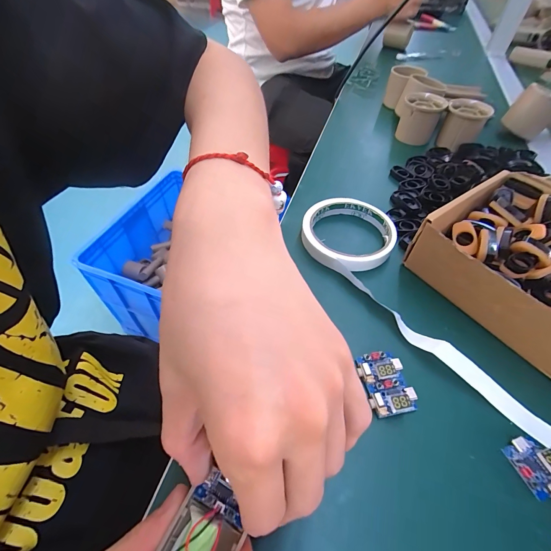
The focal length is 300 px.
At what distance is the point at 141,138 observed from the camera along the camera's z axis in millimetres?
236

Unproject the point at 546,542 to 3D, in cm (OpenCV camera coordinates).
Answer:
(14.9, 14.7, 16.6)

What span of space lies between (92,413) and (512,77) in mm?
1035

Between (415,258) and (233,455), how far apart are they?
241 millimetres

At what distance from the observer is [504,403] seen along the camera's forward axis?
208 mm

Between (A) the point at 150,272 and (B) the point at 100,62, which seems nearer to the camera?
(B) the point at 100,62

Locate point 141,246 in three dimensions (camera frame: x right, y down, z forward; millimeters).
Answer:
(-432, -93, 974)

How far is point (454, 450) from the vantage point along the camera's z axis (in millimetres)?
195

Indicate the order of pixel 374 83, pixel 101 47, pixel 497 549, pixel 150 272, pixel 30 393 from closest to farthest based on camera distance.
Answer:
1. pixel 497 549
2. pixel 101 47
3. pixel 30 393
4. pixel 374 83
5. pixel 150 272

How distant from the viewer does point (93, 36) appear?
0.602 ft

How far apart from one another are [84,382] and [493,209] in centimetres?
42.5

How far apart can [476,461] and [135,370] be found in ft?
1.057

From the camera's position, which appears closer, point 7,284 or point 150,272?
point 7,284

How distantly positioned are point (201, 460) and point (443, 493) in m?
0.148

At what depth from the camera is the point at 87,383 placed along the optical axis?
0.958ft

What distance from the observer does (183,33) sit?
226 mm

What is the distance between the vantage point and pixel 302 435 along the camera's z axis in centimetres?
10.4

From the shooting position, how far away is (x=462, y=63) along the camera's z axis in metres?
0.715

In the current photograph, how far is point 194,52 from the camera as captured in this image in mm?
230

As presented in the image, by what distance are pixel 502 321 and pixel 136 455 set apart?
331 millimetres

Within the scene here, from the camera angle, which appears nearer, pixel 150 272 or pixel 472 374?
pixel 472 374

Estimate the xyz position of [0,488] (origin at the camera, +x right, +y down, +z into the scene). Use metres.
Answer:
(-0.183, 0.141, 0.201)

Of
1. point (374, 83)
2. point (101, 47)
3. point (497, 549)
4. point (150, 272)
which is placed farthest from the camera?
point (150, 272)
